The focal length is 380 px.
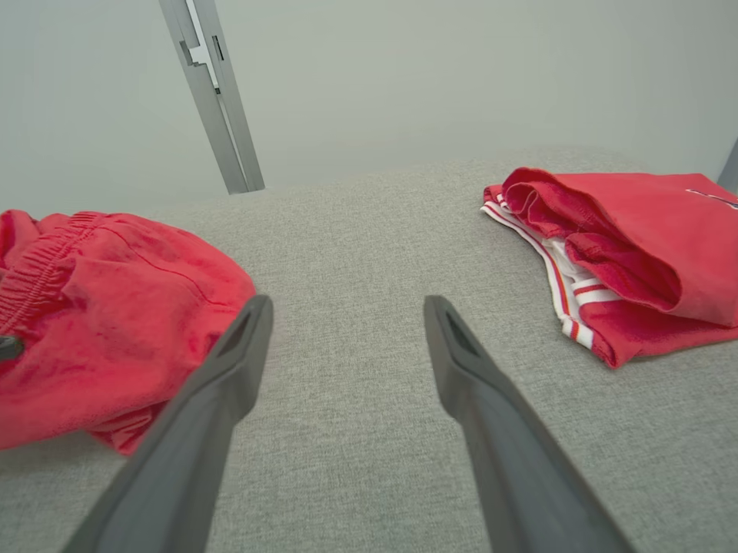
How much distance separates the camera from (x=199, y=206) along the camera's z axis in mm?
418

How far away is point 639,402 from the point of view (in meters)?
0.20

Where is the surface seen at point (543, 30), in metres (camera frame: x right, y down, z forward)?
(0.278, -0.396, 0.623)

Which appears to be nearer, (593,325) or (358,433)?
(358,433)

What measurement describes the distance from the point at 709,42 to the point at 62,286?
964mm

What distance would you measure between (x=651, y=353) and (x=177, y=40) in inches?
27.71

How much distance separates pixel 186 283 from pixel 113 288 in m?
0.04

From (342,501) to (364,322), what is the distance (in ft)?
0.34

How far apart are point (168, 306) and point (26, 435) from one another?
0.09 m

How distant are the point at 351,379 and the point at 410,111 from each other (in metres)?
0.58

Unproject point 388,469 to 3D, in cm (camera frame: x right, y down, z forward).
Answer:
(0.9, 9.0, 17.9)

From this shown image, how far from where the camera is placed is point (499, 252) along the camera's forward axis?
29.2cm

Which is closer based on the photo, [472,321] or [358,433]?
[358,433]

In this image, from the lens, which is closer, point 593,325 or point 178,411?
point 178,411

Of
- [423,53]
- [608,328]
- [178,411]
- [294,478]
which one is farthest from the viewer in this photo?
[423,53]

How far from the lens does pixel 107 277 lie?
183 mm

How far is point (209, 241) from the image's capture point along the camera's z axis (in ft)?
1.09

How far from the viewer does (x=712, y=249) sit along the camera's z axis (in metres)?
0.24

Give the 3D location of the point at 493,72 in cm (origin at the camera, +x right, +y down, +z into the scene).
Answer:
(20.8, -34.4, 65.4)

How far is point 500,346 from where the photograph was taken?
22.6 cm

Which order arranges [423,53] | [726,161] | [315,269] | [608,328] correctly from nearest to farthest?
[608,328] → [315,269] → [423,53] → [726,161]

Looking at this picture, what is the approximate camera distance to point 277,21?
56.7 centimetres

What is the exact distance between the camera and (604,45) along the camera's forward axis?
647 millimetres
